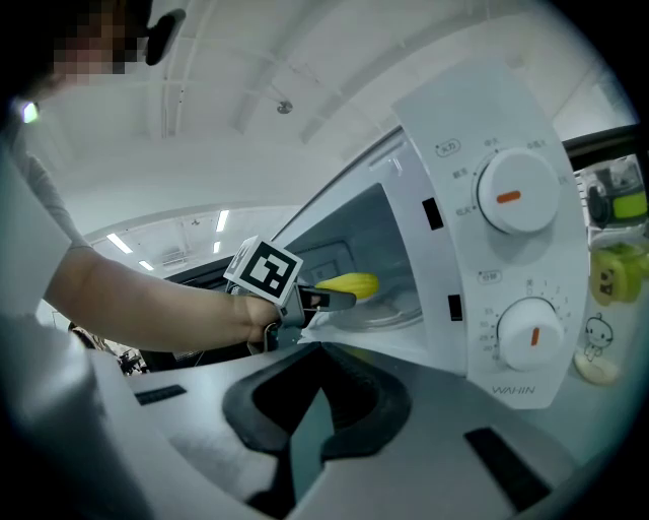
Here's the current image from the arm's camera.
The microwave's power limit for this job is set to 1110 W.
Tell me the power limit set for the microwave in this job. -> The microwave's power limit is 1110 W.
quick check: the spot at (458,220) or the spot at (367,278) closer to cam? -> spot at (458,220)
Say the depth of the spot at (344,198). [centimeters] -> 15.4
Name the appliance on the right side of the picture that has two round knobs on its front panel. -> A microwave oven
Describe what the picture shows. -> A person's arm reaches with a gripper bearing a black-and-white square marker, holding a yellow object at the opening of a white microwave, seen past another gripper's dark jaws in the foreground.
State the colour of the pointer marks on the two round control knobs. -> Orange
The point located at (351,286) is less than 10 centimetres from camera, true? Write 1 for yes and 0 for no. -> 0
